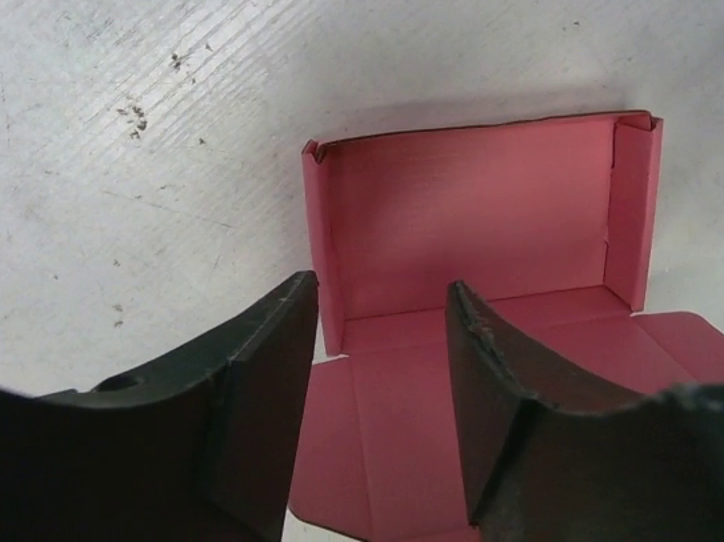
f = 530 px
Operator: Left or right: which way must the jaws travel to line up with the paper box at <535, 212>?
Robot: Hmm, right.
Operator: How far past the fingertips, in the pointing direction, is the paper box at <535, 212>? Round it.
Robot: About 6 cm, forward only.
